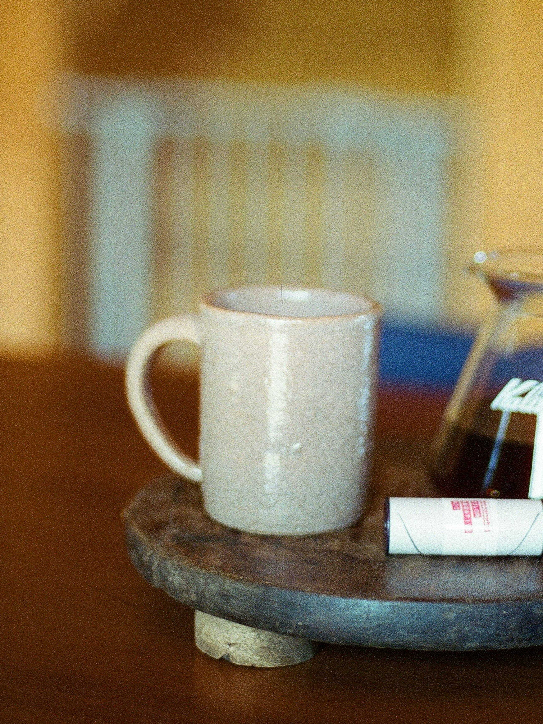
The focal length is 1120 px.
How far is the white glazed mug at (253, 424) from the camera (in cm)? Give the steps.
Edges: (126, 397), (376, 397)
Physical span ≈ 13.8 cm
Span in the image = 376 - 126 = 250 px
Depth = focal length · physical span / span in the image = 1120 · 13.8 / 250 = 61.8 cm
